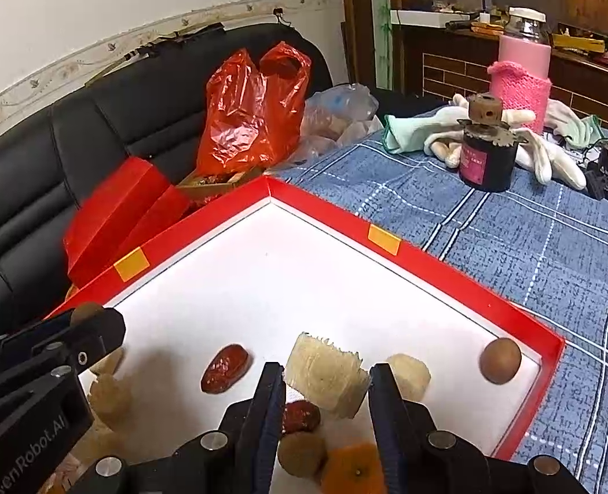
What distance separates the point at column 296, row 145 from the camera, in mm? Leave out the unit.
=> 840
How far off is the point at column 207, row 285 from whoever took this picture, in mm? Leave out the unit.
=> 246
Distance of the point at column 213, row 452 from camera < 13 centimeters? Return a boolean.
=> True
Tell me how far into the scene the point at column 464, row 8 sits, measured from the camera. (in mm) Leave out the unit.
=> 1034
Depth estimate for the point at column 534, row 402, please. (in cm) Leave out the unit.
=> 13.7
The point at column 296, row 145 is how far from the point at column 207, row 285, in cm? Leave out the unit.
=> 65.4
